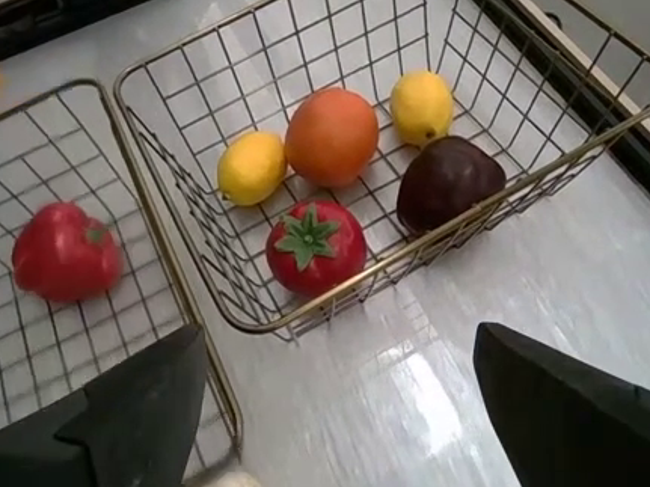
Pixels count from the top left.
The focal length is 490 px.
**If your eyes travel up the frame, which of the red pepper at pixel x=67, y=260 or the lemon at pixel x=421, y=97 is the final one they meet?**
the lemon

**In a mirror-image copy of the picture, is the lemon at pixel x=421, y=97 farther right than the red pepper at pixel x=67, y=260?**
no

**Is the lemon at pixel x=421, y=97's pixel column index in the image lower than the red pepper at pixel x=67, y=260's?**
no

